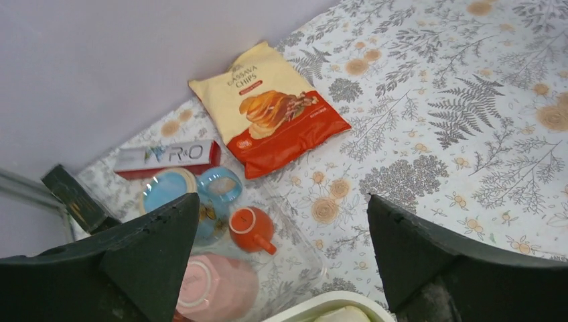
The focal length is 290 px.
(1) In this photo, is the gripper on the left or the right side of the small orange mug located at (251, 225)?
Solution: right
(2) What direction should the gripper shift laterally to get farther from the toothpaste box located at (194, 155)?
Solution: right
